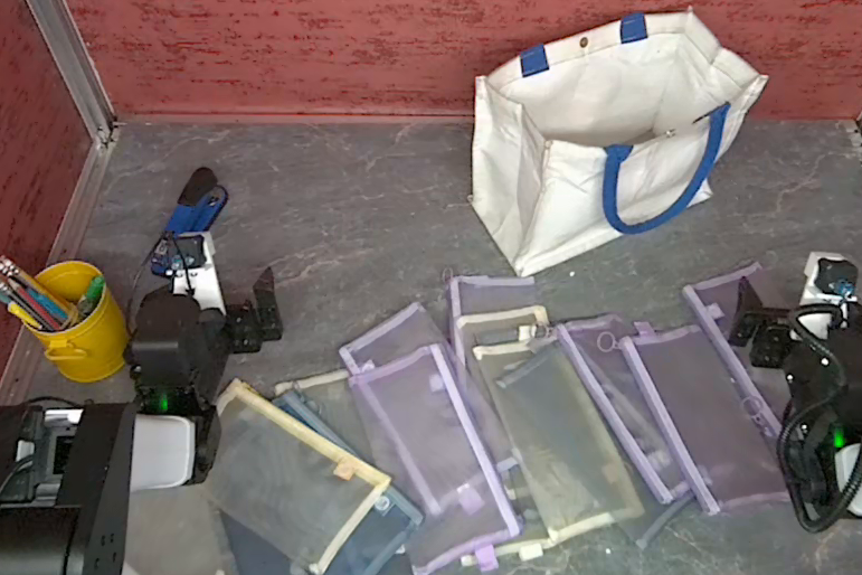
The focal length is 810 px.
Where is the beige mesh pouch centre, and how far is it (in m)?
(574, 475), 0.850 m
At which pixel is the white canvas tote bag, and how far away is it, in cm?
(624, 124), 114.4 cm
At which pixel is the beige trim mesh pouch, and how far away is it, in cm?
(300, 492), 88.4 cm
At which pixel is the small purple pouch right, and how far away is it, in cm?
(713, 301), 102.2 cm
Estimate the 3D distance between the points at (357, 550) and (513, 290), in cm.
37.1
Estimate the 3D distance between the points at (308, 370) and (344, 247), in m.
0.19
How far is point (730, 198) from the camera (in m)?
1.15
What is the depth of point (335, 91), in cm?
122.1
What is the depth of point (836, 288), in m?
0.78
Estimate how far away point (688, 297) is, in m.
1.03
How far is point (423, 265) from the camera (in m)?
1.06
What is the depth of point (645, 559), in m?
0.84
